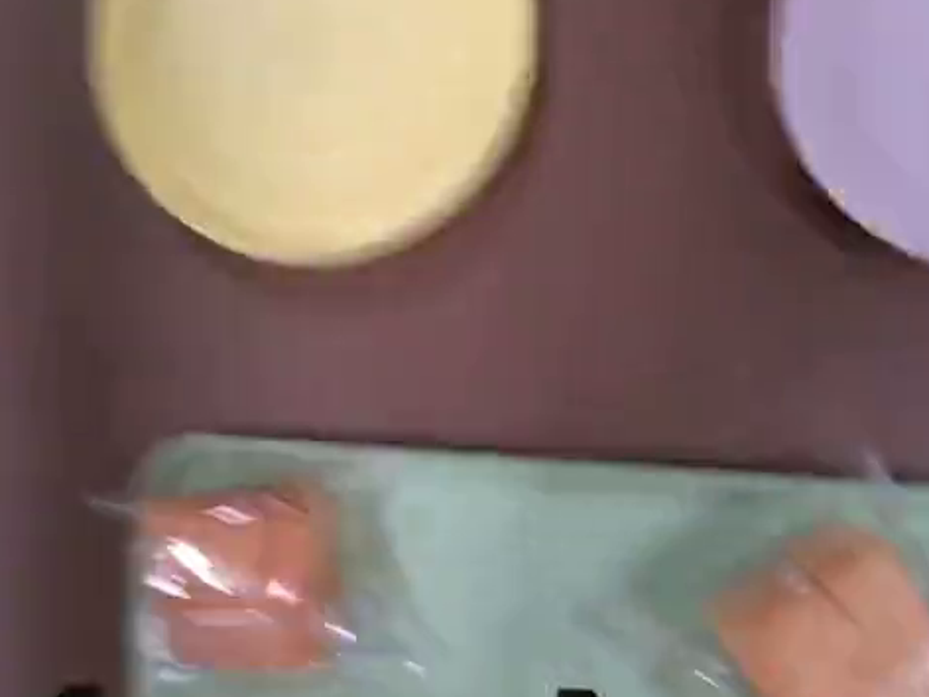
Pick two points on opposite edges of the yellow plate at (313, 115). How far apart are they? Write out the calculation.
True size ≈ 18.1 cm
Edges: (103, 116), (522, 116)
Apparent size = 522 - 103 = 419 px
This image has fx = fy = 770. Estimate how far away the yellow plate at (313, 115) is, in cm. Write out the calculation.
Depth = focal length * true size / apparent size = 770 * 18.1 / 419 = 33.3 cm
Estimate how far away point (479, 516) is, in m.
0.350
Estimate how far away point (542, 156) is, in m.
0.331
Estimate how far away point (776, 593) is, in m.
0.317
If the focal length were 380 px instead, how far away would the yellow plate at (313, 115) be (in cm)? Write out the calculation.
Depth = focal length * true size / apparent size = 380 * 18.1 / 419 = 16.4 cm
